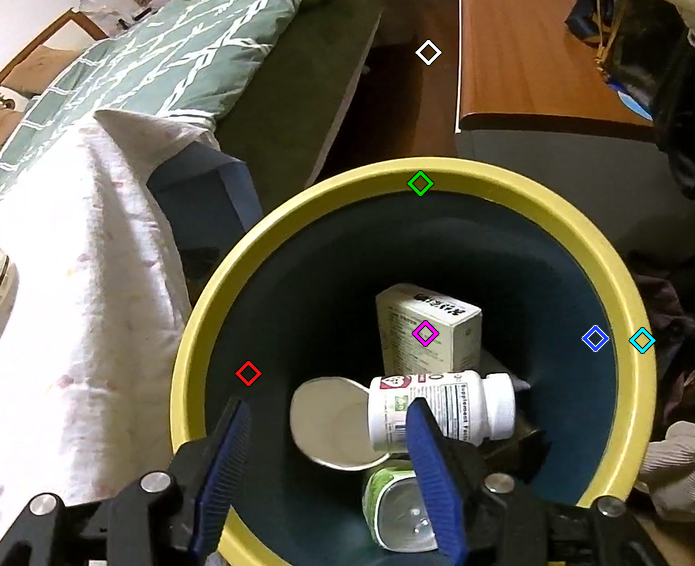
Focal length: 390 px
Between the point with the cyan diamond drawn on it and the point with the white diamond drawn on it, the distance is 185.5 cm.
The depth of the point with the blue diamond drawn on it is 15.9 cm.
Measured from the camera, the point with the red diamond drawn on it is 22.5 cm away.
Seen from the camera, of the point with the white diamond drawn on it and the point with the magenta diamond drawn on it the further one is the point with the white diamond drawn on it.
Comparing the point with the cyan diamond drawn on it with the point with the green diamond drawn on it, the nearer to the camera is the point with the cyan diamond drawn on it.
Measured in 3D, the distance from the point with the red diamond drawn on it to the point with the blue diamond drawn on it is 19.3 cm.
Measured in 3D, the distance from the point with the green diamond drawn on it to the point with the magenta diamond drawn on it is 9.3 cm.
